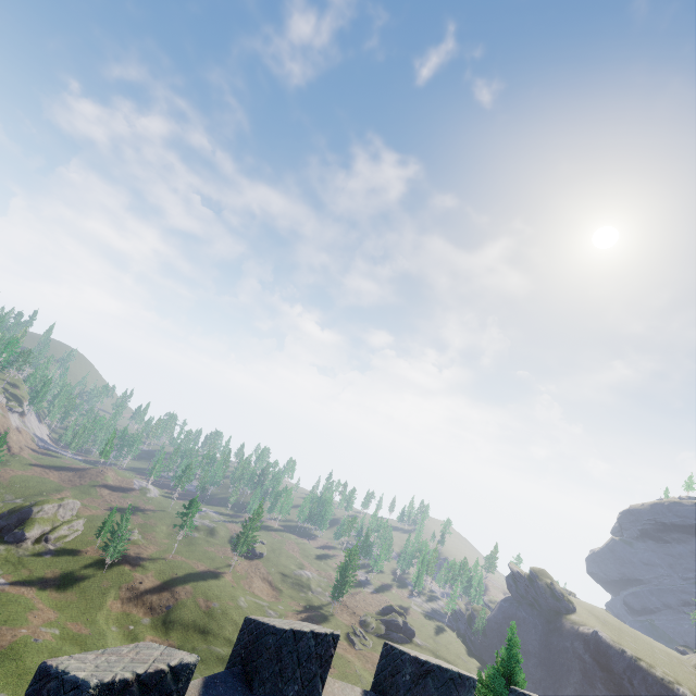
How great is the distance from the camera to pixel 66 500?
6750 centimetres

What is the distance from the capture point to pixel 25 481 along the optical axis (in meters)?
77.4

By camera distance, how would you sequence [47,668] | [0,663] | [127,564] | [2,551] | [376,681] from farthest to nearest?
[127,564], [2,551], [0,663], [376,681], [47,668]

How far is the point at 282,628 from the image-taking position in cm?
584

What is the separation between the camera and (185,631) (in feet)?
180

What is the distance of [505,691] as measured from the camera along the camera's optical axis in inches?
722

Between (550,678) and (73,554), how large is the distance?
96.0 m

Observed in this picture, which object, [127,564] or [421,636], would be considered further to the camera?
[421,636]

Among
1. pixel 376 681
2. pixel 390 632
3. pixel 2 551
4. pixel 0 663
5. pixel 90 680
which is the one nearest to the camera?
pixel 90 680

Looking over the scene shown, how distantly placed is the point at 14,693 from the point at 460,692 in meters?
50.4

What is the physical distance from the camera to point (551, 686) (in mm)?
71375

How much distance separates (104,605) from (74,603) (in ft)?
13.9

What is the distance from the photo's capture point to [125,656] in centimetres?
449

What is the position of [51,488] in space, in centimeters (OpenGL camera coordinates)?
(-6759, -3212, -7938)

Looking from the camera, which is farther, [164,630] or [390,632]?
[390,632]

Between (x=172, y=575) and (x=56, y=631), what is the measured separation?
22.1 m

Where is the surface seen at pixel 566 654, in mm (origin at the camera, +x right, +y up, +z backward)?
(46052, -64657, -73500)

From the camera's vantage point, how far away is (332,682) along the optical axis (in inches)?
257

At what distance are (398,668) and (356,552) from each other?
82.6 metres

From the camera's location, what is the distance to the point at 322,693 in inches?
241

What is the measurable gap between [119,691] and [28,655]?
55.6m

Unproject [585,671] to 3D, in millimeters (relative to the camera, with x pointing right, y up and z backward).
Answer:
(47626, -64846, -69750)

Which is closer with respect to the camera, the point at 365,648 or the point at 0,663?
the point at 0,663
